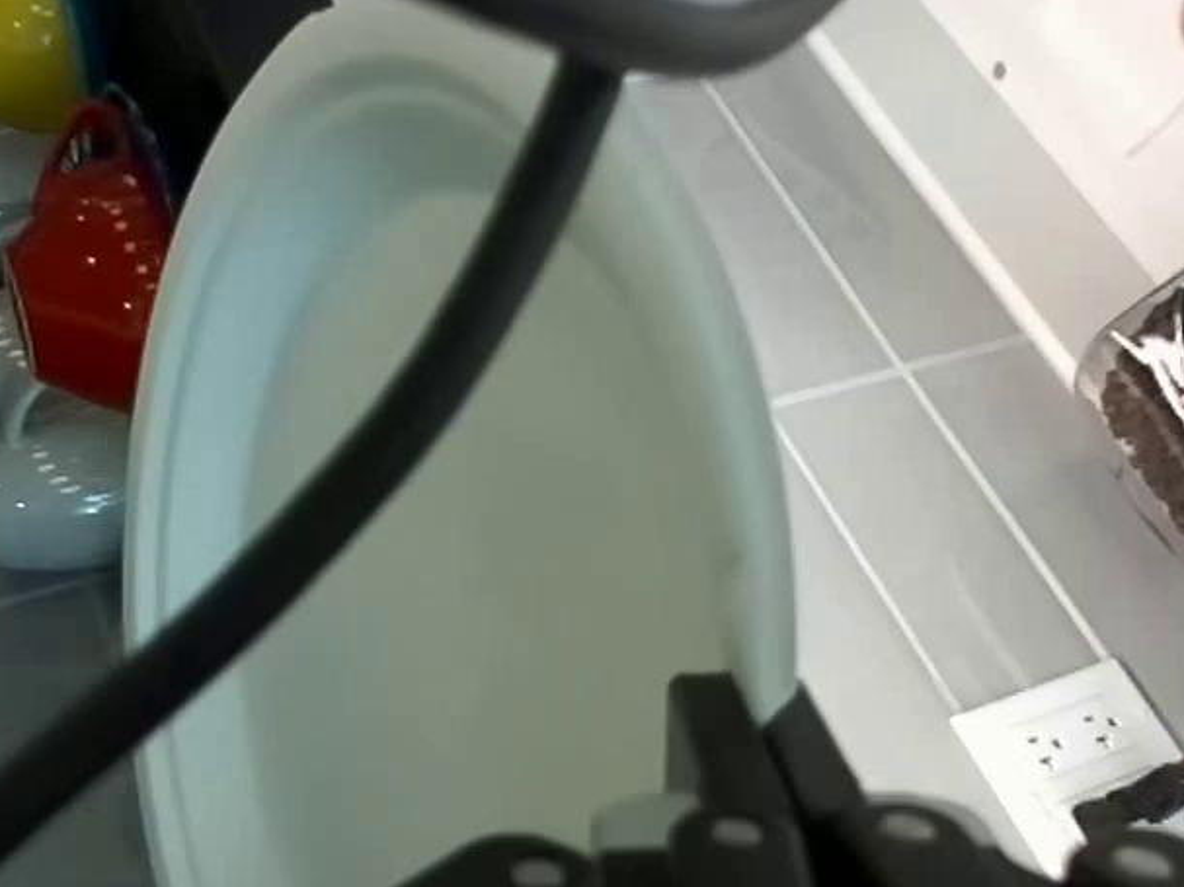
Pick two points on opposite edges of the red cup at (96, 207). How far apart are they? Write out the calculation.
Real span ≈ 10.4 cm
Edge pixels: (56, 386), (119, 108)
Span in the image = √((119 - 56)² + (386 - 108)²) = 285 px
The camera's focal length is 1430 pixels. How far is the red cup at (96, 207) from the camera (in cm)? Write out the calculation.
Depth = focal length × real span / span in the image = 1430 × 10.4 / 285 = 52.2 cm
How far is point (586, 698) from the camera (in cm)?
20.9
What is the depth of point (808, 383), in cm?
89.6
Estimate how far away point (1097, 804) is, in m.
0.76
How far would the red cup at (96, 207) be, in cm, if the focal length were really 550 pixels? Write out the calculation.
Depth = focal length × real span / span in the image = 550 × 10.4 / 285 = 20.1 cm
